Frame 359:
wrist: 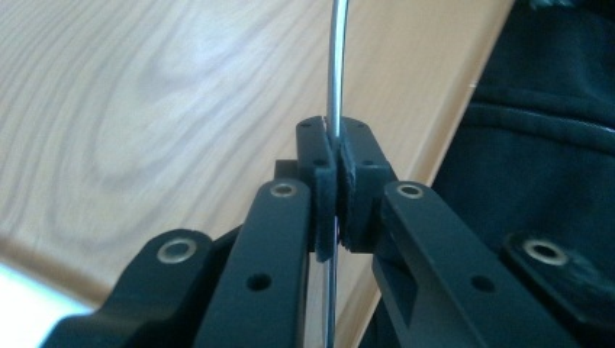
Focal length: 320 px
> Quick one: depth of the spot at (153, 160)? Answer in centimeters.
approximately 15.0 centimeters
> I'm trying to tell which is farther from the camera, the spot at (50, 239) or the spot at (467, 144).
the spot at (467, 144)
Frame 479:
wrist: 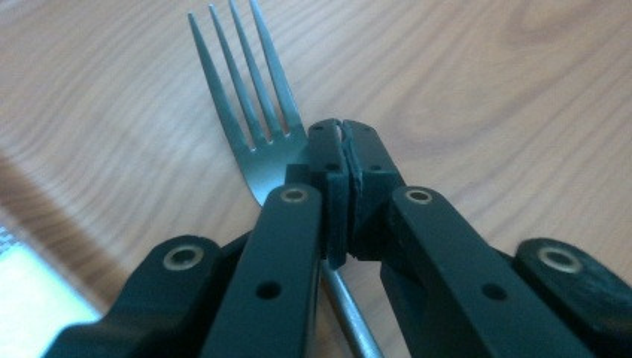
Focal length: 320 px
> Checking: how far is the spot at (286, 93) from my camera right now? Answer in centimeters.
approximately 10.5 centimeters
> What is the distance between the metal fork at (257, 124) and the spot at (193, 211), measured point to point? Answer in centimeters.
approximately 3.3 centimeters
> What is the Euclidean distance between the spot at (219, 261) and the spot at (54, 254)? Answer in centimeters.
approximately 5.5 centimeters
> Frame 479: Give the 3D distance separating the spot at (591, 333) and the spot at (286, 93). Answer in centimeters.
approximately 9.2 centimeters
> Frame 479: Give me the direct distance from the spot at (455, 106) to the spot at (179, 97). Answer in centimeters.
approximately 9.7 centimeters
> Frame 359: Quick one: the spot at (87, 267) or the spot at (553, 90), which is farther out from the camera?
the spot at (553, 90)
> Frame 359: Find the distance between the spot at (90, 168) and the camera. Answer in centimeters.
approximately 14.4 centimeters
